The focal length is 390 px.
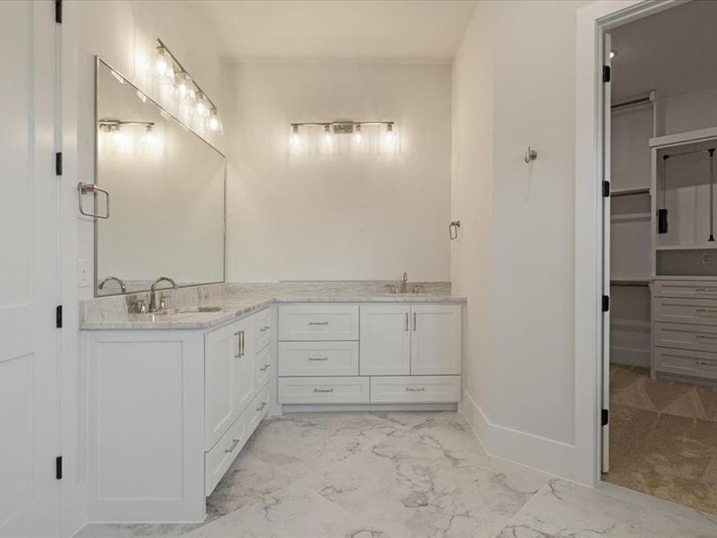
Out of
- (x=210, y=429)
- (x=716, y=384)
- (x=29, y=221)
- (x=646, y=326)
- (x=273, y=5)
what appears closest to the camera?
(x=29, y=221)

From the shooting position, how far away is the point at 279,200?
3.56 meters

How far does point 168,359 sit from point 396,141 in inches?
106

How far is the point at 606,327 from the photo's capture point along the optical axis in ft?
6.47

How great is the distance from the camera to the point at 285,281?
356 cm

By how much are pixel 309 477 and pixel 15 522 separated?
1.18 m

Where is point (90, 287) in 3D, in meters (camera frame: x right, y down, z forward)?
(-1.21, 0.08, 1.77)

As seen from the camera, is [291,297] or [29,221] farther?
[291,297]

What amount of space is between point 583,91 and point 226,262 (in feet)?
9.64

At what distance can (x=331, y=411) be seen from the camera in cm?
304

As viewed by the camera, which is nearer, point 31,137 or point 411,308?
point 31,137

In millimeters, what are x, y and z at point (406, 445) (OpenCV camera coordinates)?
(301, 1104, 2436)

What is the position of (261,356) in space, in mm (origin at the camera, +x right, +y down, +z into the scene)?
(-659, 594, 2656)

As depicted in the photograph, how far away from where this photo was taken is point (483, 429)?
2.44 m

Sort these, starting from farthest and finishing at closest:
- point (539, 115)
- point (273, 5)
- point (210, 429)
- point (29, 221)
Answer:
point (273, 5), point (539, 115), point (210, 429), point (29, 221)

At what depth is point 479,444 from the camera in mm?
2446

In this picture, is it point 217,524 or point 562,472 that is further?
point 562,472

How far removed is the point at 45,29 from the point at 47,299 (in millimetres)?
1058

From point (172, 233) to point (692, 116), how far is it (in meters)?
4.93

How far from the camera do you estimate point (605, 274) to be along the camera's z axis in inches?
77.2

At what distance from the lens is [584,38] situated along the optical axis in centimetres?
196

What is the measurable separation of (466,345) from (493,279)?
0.80m

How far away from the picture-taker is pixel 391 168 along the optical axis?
3558mm
